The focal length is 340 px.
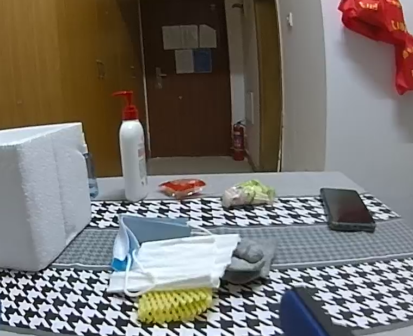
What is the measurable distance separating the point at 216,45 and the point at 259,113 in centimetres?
133.8

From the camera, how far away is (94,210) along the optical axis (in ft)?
1.827

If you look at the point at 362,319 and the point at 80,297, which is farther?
the point at 80,297

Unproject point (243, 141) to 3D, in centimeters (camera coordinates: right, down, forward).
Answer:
(45.4, -31.9, 398.6)

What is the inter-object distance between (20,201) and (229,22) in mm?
3974

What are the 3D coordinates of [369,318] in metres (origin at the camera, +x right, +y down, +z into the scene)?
(0.169, 0.141, 0.278)

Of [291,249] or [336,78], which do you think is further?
[336,78]

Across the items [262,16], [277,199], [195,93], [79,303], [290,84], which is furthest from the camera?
[195,93]

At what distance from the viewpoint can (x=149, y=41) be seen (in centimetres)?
386.6

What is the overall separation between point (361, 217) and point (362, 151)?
3.821 ft

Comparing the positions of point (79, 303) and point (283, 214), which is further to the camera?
point (283, 214)

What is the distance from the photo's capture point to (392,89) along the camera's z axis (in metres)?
1.438

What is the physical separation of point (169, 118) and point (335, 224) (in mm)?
3763

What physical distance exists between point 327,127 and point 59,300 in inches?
55.97

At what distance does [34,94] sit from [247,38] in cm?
254.3

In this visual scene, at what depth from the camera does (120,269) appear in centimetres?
34.5

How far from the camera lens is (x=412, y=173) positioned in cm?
154.3

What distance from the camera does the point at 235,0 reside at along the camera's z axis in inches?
147.57

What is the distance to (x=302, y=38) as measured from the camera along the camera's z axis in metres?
1.709

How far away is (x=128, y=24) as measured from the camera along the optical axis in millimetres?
3151

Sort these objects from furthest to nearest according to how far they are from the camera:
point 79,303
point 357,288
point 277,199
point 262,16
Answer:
1. point 262,16
2. point 277,199
3. point 357,288
4. point 79,303

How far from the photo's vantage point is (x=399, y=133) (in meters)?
1.490

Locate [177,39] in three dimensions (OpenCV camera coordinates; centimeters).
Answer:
(-30.2, -157.1, 386.8)
